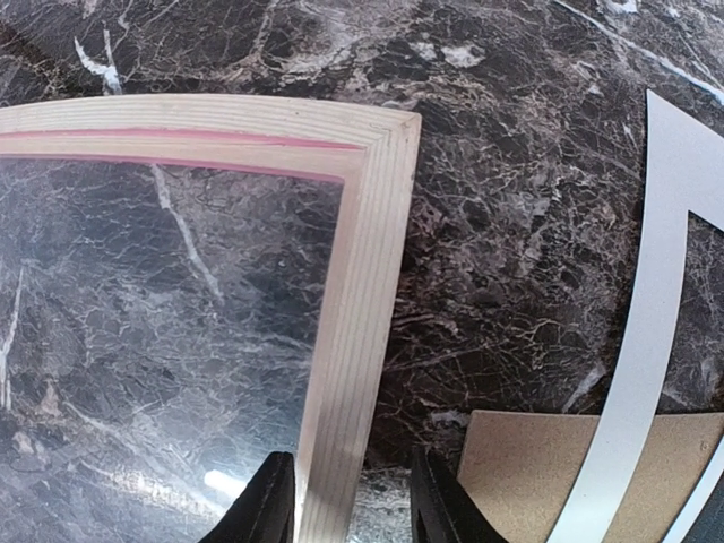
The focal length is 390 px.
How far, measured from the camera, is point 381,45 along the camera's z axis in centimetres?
13.0

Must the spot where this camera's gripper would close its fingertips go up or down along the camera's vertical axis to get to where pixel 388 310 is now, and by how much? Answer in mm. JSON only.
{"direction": "up", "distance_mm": 41}

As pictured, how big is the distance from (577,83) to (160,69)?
6.80 inches

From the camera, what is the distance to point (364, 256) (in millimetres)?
114

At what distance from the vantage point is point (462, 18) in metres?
0.129

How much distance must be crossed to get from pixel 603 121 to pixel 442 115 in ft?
0.220

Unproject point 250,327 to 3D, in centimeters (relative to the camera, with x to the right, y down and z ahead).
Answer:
(-3.3, 1.8, 12.3)

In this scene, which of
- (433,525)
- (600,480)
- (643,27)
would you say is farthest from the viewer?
(643,27)

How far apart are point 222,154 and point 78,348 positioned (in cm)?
9.6

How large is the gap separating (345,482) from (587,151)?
143 mm

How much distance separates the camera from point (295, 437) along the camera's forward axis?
0.119 metres

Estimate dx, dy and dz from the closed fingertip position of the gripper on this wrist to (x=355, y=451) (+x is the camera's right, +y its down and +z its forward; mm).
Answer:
(1, 3, 16)

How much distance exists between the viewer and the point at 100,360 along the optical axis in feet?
0.411

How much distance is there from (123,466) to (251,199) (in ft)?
0.378

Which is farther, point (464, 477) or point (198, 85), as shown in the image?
point (198, 85)

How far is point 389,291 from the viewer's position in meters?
0.113

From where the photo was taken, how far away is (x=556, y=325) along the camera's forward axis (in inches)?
4.58

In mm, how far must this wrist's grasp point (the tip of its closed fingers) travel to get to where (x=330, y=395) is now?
24

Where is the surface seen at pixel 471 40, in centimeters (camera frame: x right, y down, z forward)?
(4.7, -9.1, 12.8)

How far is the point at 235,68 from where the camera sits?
0.436 ft

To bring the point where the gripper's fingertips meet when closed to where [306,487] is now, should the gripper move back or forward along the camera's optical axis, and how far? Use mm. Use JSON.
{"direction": "forward", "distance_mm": 22}

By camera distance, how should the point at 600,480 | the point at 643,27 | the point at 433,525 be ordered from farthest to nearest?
the point at 643,27 → the point at 600,480 → the point at 433,525

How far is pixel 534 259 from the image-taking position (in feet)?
0.390

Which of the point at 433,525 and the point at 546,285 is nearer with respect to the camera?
the point at 433,525

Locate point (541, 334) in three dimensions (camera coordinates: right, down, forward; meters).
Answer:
(0.063, 0.020, 0.117)

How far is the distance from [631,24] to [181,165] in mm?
213

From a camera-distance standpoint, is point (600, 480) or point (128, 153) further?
point (128, 153)
